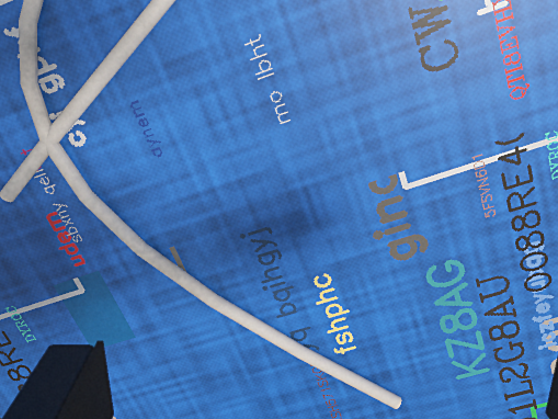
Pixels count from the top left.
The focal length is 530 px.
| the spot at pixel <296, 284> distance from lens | 23.4 cm |
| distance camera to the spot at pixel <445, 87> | 20.0 cm |
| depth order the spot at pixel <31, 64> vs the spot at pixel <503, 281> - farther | The spot at pixel <503, 281> |
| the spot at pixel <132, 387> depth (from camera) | 25.8 cm |
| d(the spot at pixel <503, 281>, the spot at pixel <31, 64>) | 20.9 cm |
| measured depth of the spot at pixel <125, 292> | 23.6 cm |
